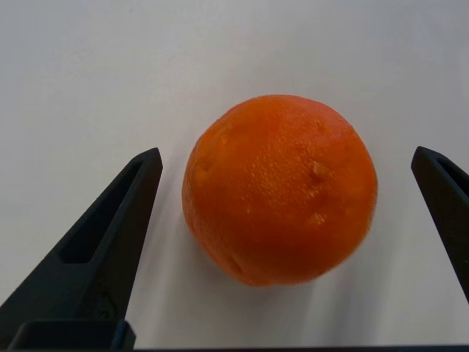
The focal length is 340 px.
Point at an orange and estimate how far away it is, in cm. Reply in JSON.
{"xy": [280, 187], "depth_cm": 10.3}
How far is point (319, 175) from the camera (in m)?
0.105
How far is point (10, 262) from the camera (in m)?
0.141
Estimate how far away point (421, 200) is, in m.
0.194
